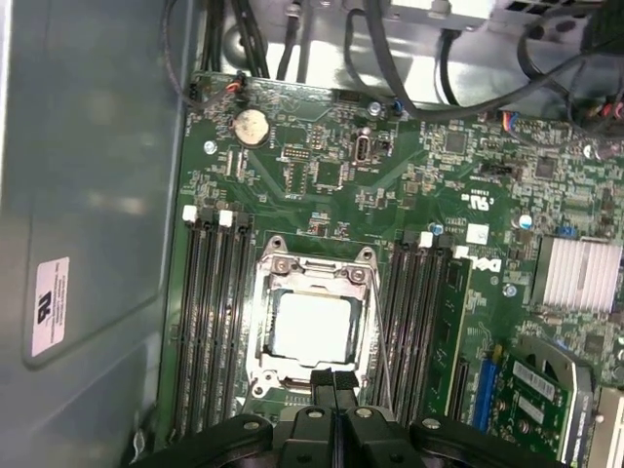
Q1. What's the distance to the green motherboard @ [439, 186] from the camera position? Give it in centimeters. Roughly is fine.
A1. 24 centimeters

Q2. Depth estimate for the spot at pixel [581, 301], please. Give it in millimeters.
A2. 239 millimeters

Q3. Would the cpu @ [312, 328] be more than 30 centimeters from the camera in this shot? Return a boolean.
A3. False

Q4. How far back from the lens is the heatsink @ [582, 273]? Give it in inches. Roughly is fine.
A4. 9 inches

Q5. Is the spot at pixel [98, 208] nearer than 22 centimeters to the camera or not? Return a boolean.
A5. True

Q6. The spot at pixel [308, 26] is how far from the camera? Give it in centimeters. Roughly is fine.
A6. 24 centimeters

